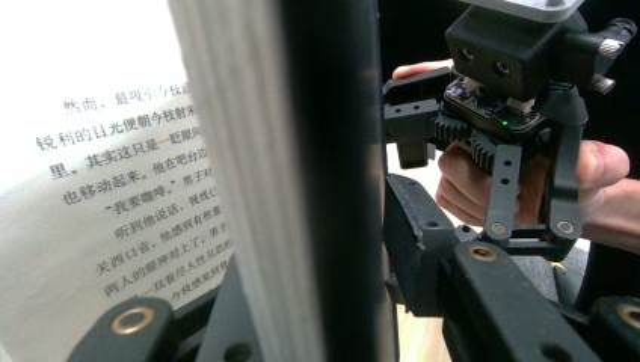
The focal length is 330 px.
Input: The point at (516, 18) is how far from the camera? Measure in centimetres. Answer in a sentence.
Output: The point at (516, 18) has a depth from the camera of 14.6 centimetres.
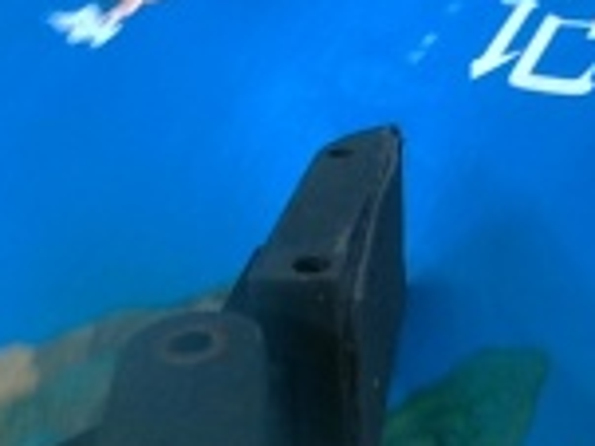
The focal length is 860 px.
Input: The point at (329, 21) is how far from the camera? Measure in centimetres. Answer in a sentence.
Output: The point at (329, 21) has a depth from the camera of 14.8 centimetres.
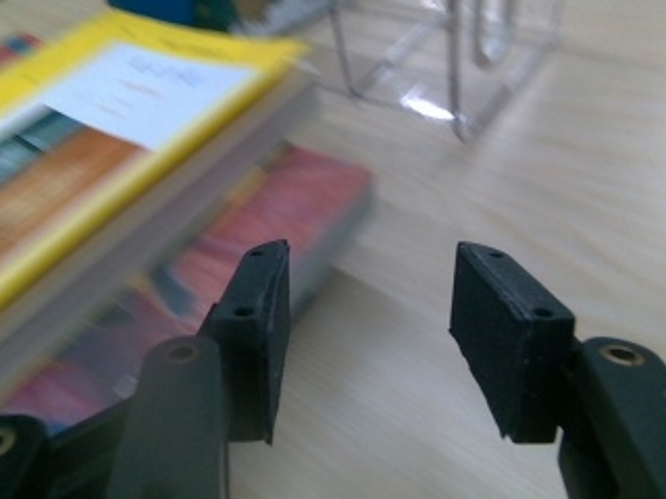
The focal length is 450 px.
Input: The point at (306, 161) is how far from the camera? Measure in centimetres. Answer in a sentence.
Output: The point at (306, 161) has a depth from the camera of 16.4 centimetres.
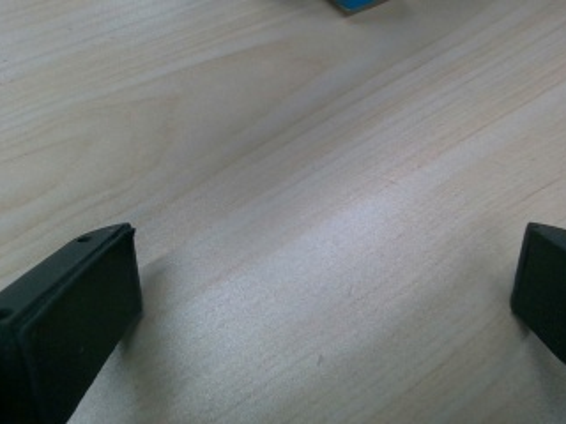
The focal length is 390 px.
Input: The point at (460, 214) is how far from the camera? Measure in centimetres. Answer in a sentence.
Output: The point at (460, 214) has a depth from the camera of 11.1 centimetres.
